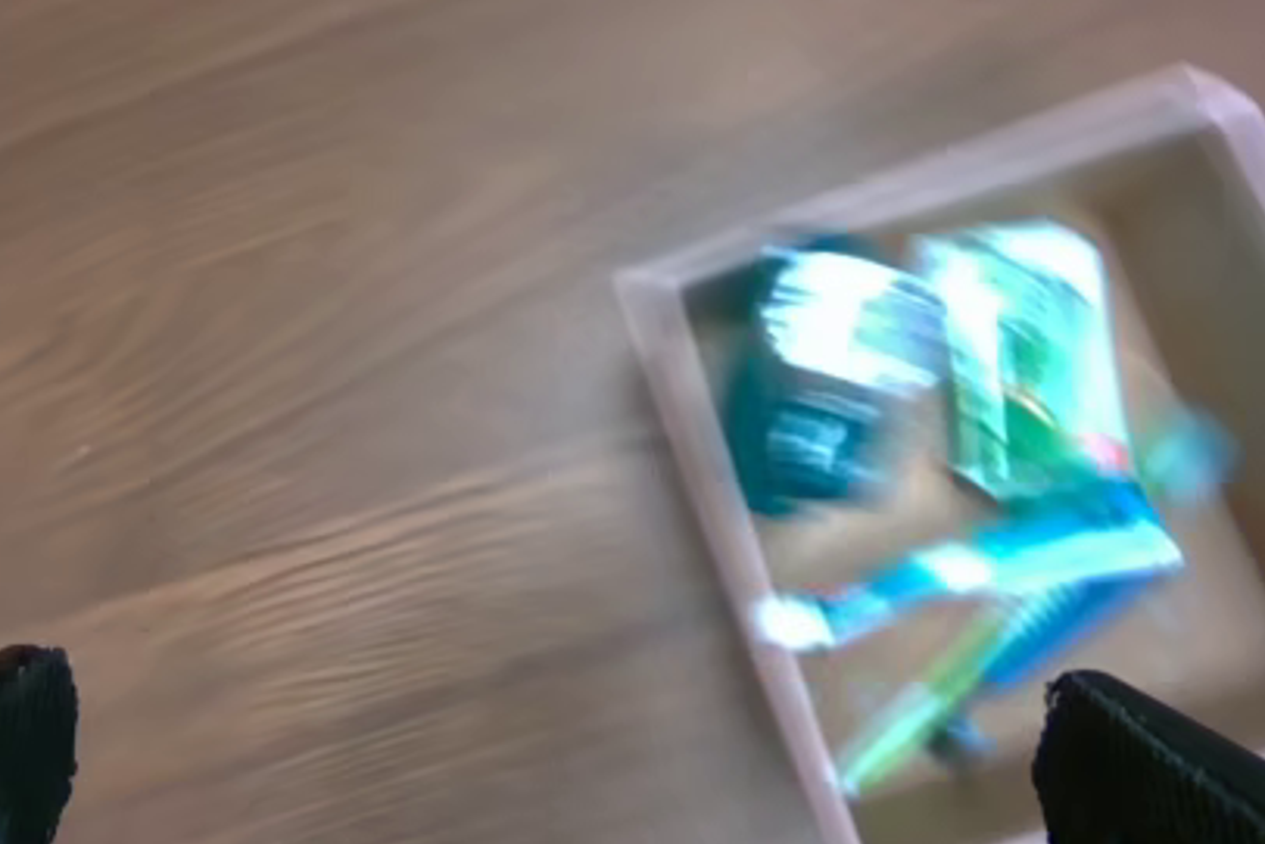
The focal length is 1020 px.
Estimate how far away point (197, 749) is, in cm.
38.9
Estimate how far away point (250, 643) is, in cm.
39.5
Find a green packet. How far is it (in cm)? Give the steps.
Location: (1017, 278)
Edge pixels: (1002, 226), (1049, 483)
Size in pixels = sqrt((1049 - 1002)^2 + (483 - 226)^2) = 261 px
Actual size ≈ 9.4 cm
Depth = focal length * actual size / size in pixels = 1020 * 9.4 / 261 = 36.7 cm
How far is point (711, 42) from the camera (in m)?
0.428
